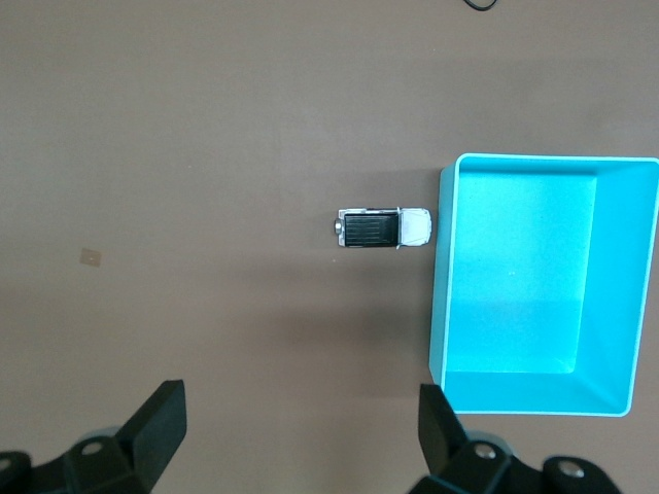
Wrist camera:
Is the camera closer to the spot at x=554, y=195 than to the spot at x=633, y=269?
a: Yes b: No

b

Need depth of the bin located at x=445, y=278 from the camera.
a: 10.8 in b: 19.4 in

b

camera to the spot at x=227, y=326 distance pls
a: 11.3 in b: 23.2 in

b

Which sits further from the lens, the spot at x=138, y=466 or the spot at x=353, y=439?
a: the spot at x=138, y=466 b: the spot at x=353, y=439

b

Find the distance between the spot at x=85, y=84 and the camera.
a: 21.4 in b: 43.5 in

a

How far off is the spot at x=370, y=19 from whoever took this picture?
a: 36.7 in b: 20.9 in

b

Say how far the spot at x=227, y=326 is from the bin located at x=445, y=278.
a: 12.6 in b: 7.7 in

a

